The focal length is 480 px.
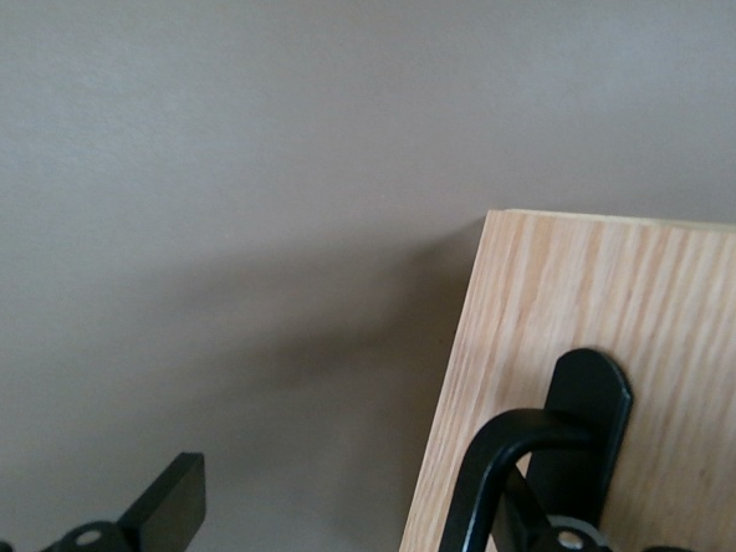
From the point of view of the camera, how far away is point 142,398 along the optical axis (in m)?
0.344

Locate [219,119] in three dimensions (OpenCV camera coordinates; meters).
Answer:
(-0.098, -0.103, 0.321)

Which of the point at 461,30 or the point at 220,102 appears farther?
the point at 461,30

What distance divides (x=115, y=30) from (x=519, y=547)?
1.104ft

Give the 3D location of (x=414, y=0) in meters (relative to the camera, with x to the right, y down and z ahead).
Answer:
(0.033, -0.194, 0.340)

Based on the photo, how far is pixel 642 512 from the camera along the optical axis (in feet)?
0.404

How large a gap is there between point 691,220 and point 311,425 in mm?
404

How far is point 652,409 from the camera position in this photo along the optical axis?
12.7cm

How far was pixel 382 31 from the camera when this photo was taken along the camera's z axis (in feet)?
1.112

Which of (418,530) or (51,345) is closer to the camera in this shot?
(418,530)

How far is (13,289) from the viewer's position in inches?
12.03

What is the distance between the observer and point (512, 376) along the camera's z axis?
0.606 feet

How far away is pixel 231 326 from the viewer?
353 millimetres

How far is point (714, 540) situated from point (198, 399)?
324 millimetres

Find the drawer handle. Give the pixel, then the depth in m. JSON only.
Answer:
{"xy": [500, 475], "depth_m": 0.132}

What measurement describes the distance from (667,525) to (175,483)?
126mm

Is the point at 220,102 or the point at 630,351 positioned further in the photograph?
the point at 220,102

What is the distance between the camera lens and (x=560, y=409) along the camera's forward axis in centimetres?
15.4
